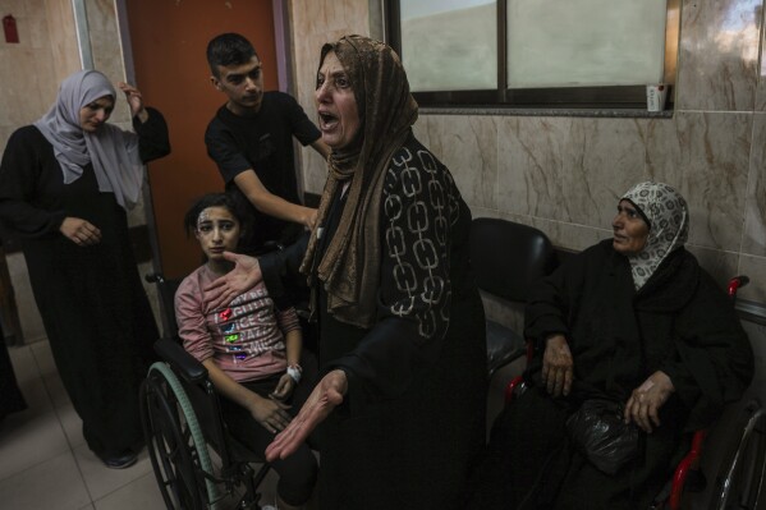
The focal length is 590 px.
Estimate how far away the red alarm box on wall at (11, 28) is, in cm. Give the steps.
Edge pixels: (8, 14), (12, 43)
Real size ≈ 16.8 cm
Apparent size = √((12 − 8)² + (43 − 14)²) = 29 px
Depth = focal length × real size / apparent size = 590 × 16.8 / 29 = 341.8 cm
